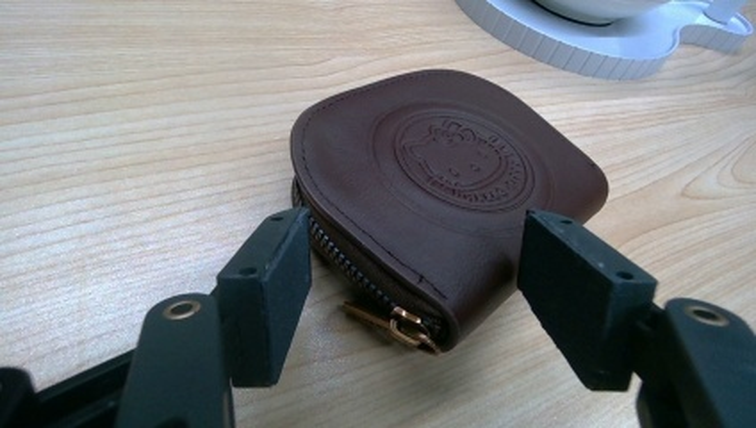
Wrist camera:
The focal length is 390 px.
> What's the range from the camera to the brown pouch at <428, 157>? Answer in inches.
Around 5.0 in.
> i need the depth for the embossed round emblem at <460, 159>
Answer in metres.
Maybe 0.131 m.
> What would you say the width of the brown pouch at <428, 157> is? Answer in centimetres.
Something like 8.3 cm.
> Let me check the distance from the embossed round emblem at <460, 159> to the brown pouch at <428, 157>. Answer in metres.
Somewhere around 0.012 m.
